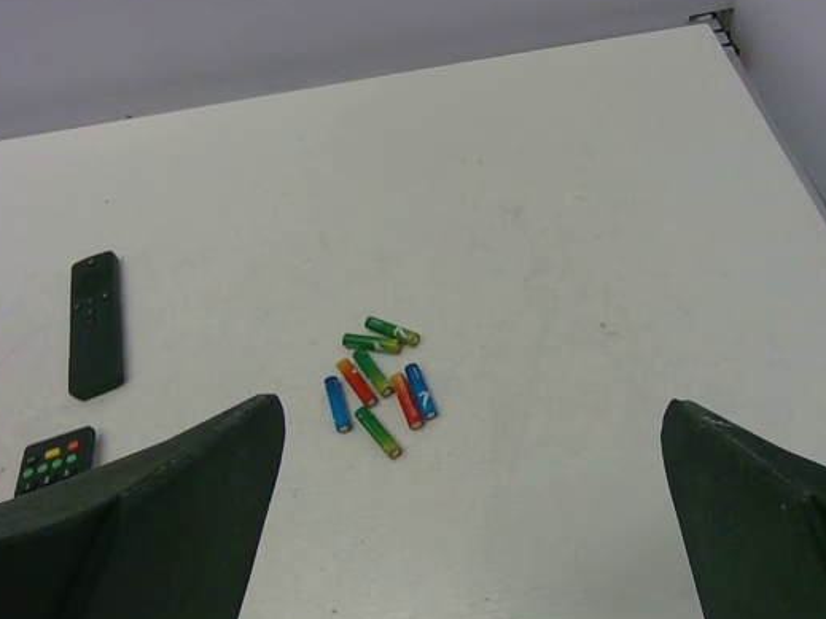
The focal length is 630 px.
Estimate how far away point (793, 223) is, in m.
0.476
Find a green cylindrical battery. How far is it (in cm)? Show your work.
Location: (363, 416)
Opposite edges: (359, 409), (398, 456)
Size in pixels = √((398 - 359)² + (456 - 409)²) = 61 px
Real size ≈ 4.2 cm
Depth = focal length × real size / size in pixels = 630 × 4.2 / 61 = 43.4 cm
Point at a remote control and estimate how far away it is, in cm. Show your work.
Location: (59, 459)
Opposite edges: (20, 471), (93, 447)
Size in pixels = √((93 - 20)² + (471 - 447)²) = 77 px
Real size ≈ 4.8 cm
Depth = focal length × real size / size in pixels = 630 × 4.8 / 77 = 39.3 cm
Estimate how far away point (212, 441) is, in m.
0.109
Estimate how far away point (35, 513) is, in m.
0.076
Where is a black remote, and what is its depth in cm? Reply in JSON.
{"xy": [94, 349], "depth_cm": 47.7}
